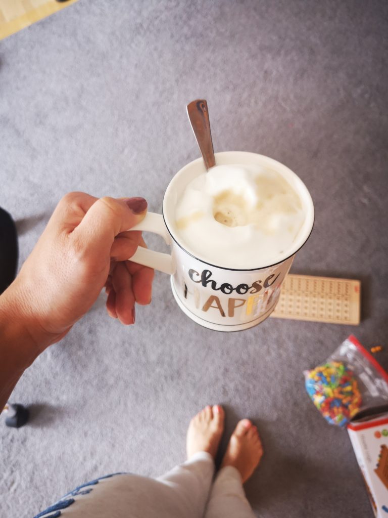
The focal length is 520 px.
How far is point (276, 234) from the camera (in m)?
0.298
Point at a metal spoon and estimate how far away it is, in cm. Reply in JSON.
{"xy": [201, 130], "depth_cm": 31.8}
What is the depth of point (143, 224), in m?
0.322
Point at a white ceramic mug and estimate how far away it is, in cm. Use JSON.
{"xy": [219, 282], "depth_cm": 30.3}
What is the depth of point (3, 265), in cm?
43.2
